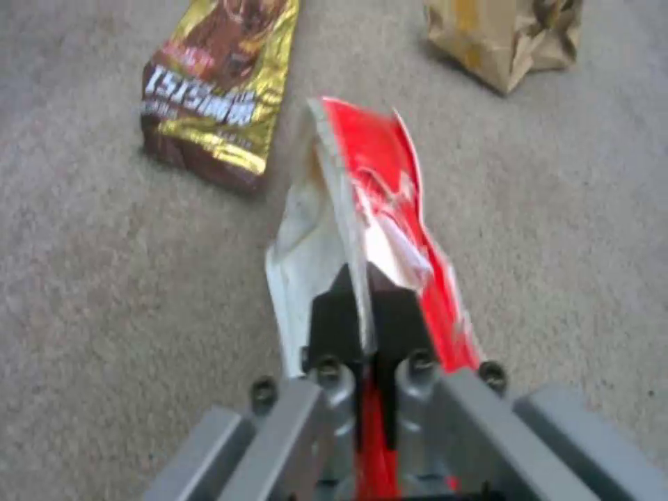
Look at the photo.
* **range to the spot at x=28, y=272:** 148 millimetres
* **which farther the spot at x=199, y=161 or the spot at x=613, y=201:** the spot at x=613, y=201
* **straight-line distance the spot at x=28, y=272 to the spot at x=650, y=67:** 617 millimetres
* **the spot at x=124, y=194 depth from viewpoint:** 175 millimetres
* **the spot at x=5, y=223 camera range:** 154 millimetres
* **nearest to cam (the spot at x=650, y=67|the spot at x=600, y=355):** the spot at x=600, y=355
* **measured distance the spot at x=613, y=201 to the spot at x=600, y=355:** 126 millimetres
